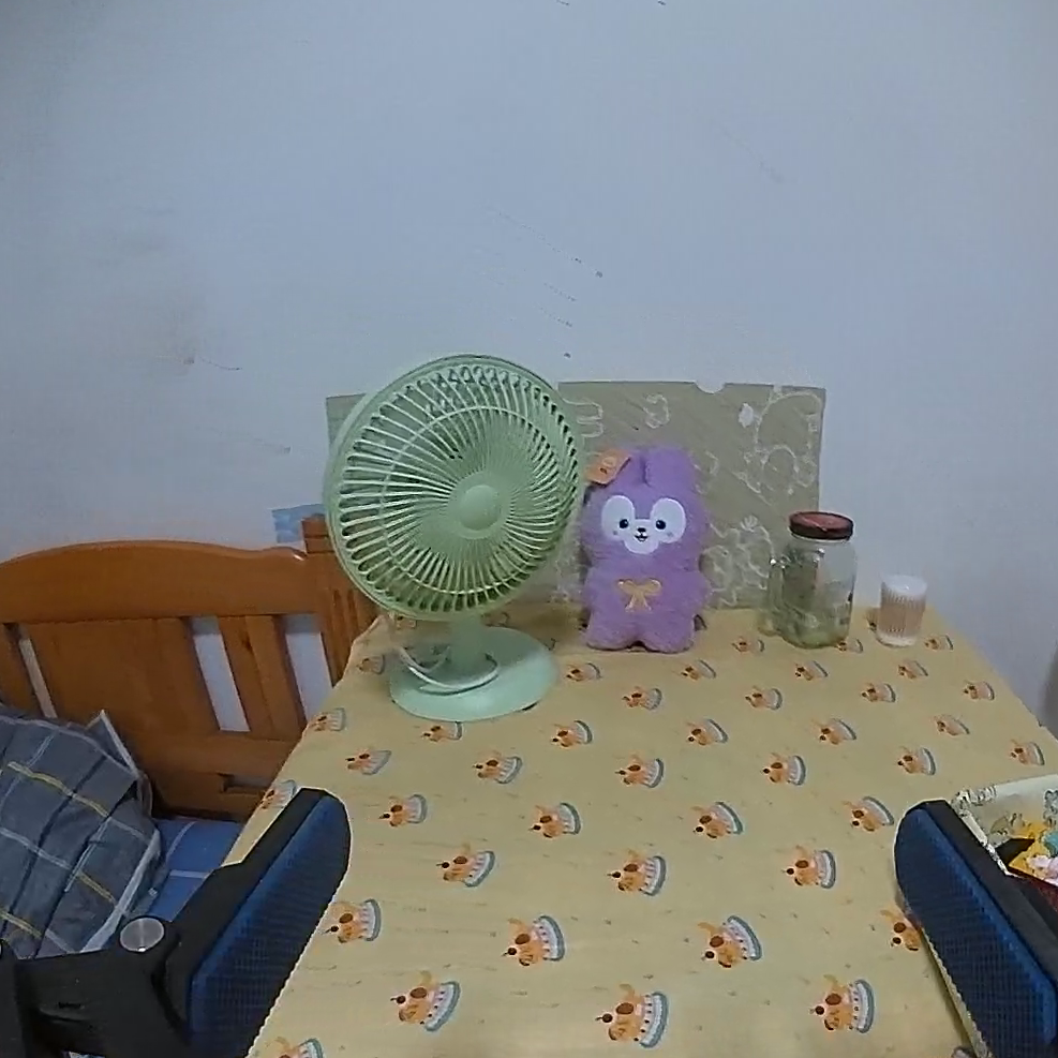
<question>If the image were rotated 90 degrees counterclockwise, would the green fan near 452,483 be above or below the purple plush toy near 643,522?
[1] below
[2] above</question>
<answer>1</answer>
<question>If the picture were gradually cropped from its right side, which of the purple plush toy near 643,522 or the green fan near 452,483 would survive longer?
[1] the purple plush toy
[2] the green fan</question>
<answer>2</answer>
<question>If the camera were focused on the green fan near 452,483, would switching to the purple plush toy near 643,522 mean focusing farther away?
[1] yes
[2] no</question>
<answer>1</answer>
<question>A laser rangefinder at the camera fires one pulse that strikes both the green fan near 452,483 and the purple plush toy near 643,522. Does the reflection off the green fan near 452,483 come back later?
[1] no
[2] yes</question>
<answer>1</answer>
